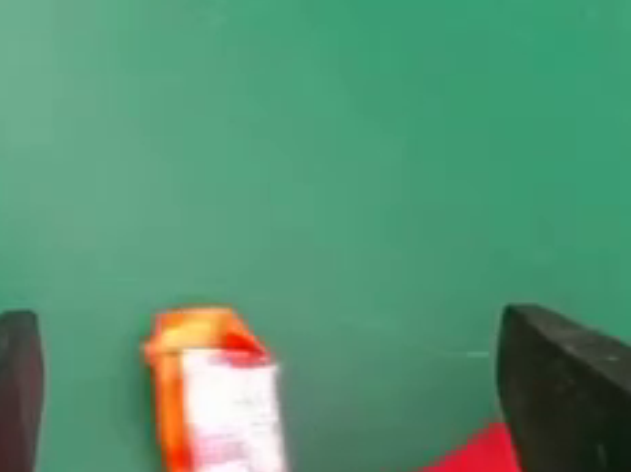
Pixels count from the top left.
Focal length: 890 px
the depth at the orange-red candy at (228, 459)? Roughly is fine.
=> 21 centimetres
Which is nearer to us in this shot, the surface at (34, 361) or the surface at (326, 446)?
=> the surface at (34, 361)
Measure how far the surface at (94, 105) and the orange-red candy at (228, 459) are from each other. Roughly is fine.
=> 10 centimetres
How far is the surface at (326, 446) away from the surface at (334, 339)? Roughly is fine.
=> 3 centimetres
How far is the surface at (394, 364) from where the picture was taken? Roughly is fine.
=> 25 centimetres
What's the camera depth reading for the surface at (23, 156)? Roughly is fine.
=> 22 centimetres
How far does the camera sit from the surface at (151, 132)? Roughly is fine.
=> 23 centimetres
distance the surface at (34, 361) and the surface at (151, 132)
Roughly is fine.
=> 14 centimetres
